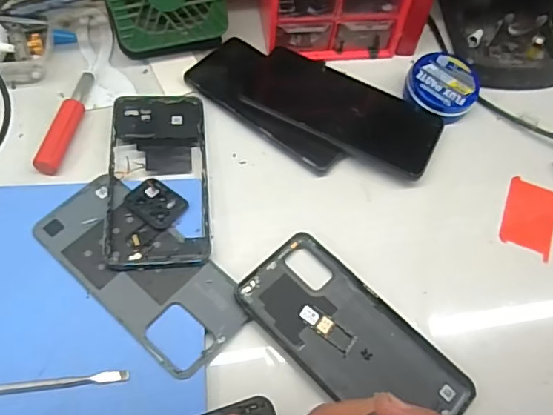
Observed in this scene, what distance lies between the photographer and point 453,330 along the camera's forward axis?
14.45 inches

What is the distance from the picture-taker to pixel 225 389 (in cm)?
33.9

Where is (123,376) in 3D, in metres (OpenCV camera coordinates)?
(-0.097, 0.107, 0.329)

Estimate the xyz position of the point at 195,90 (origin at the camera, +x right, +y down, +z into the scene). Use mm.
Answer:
(-73, -105, 465)

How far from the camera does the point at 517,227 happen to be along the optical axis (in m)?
0.42

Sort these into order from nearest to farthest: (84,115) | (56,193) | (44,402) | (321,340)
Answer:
(44,402) < (321,340) < (56,193) < (84,115)

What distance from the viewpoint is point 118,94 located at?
0.46 meters

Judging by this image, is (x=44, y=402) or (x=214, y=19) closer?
(x=44, y=402)

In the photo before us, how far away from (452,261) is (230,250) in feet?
0.57

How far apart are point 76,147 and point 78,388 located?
0.663ft

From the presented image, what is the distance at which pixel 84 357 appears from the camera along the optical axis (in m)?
0.33

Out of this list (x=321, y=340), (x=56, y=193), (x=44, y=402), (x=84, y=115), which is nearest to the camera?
(x=44, y=402)

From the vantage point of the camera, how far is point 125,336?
341mm

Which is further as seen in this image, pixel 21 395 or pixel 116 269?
pixel 116 269

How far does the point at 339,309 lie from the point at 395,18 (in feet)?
0.91

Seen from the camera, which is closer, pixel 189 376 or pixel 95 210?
pixel 189 376

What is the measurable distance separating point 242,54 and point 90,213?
22.3 cm

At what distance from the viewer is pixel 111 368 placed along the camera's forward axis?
33.0 cm

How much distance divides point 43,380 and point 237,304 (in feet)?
0.43

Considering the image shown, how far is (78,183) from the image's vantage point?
15.97 inches

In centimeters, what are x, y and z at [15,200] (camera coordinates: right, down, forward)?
(-19.9, -0.5, 39.5)

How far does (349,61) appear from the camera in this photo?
50.0 cm

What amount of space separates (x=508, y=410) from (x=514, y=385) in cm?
1.7
